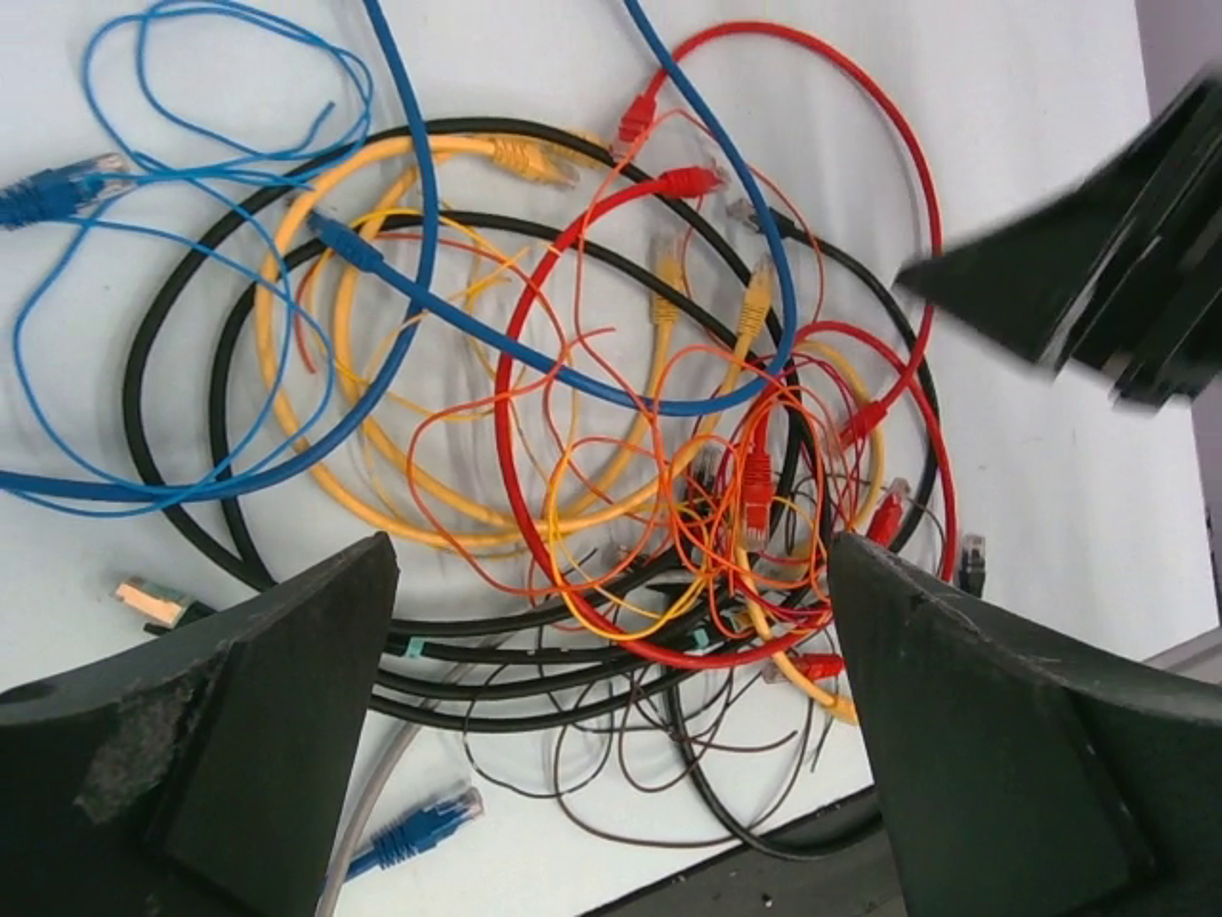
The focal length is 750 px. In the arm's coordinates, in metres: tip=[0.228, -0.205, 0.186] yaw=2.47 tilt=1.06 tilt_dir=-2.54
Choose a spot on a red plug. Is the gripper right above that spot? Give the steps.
Red plug: at (690, 180)
Where the gripper would land: (415, 547)
Gap right in the picture ≈ 0.118 m
Gap up in the picture ≈ 0.171 m
Picture right, in the arm's axes = (cos(yaw), sin(yaw)) = (cos(2.47), sin(2.47)) = (-0.783, 0.622)
Picture up, in the arm's axes = (-sin(yaw), cos(yaw)) = (-0.622, -0.783)
Move = gap right × picture right + gap up × picture up = 0.118 × (-0.783, 0.622) + 0.171 × (-0.622, -0.783) = (-0.199, -0.060) m
Target = tip + move = (0.228, -0.205) + (-0.199, -0.060) = (0.029, -0.265) m
Distance to move = √((-0.199)² + (-0.060)²) = 0.208 m
Lined up (within 0.02 m)? 0.208 ≥ 0.02, so no
